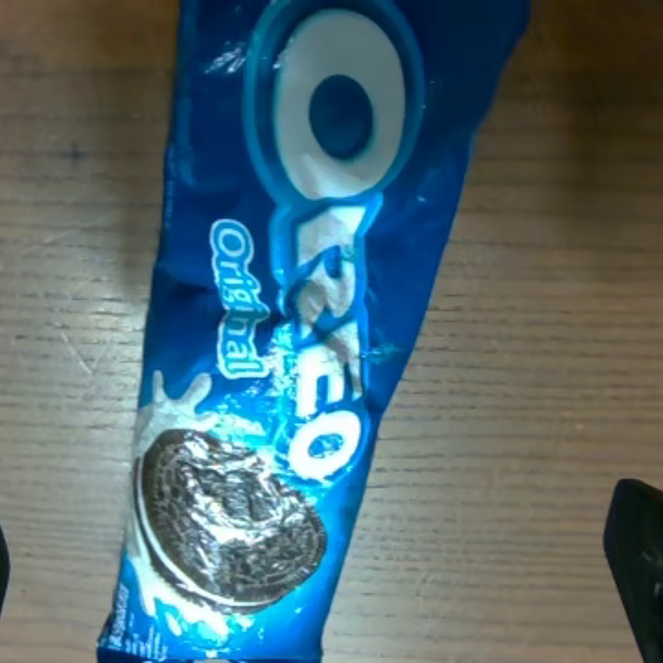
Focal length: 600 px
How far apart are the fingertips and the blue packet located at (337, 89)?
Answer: approximately 71 mm
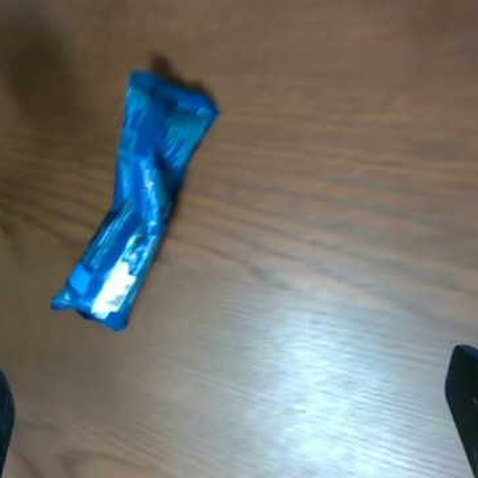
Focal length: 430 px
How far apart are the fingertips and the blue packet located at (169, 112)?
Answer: approximately 212 mm
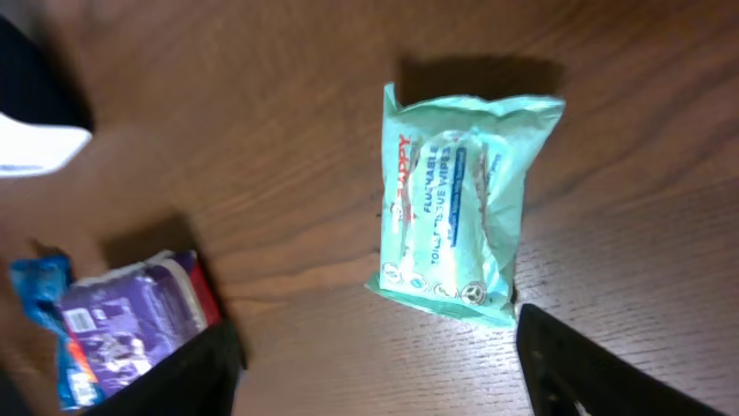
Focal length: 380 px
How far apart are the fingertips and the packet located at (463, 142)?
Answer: approximately 91 mm
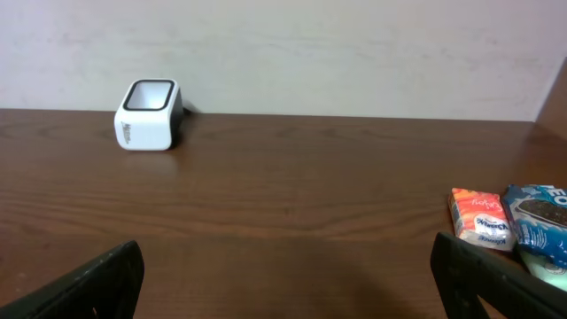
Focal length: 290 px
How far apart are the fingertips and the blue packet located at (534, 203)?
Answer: approximately 337 mm
